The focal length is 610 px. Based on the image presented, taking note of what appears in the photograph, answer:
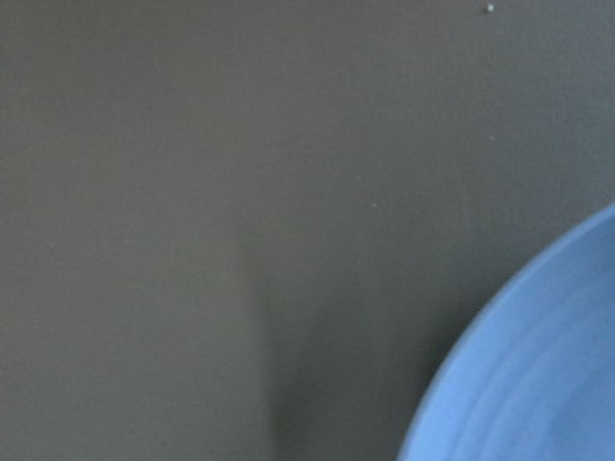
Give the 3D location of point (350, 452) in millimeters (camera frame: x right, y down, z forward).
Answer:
(13, 66, 178)

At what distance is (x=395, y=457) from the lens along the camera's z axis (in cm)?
17.9

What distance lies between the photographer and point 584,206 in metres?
0.183

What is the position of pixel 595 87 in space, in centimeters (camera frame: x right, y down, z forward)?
(8.7, -4.3, 18.4)

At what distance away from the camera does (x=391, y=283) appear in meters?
0.181

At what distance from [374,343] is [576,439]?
6.5 cm

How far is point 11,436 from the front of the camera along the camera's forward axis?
0.578 feet

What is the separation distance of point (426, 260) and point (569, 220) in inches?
1.79

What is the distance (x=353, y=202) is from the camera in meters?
0.181

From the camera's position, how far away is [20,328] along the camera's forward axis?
178 millimetres

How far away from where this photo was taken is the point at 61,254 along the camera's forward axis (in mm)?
179

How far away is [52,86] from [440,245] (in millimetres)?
122

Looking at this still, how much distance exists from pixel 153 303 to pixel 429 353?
0.271 feet

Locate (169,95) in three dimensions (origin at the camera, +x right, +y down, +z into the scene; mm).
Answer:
(-40, -39, 182)

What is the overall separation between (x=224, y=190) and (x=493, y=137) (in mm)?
81

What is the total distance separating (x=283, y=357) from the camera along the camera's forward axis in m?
0.179

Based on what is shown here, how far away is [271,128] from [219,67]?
0.023 metres

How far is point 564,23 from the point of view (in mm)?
185
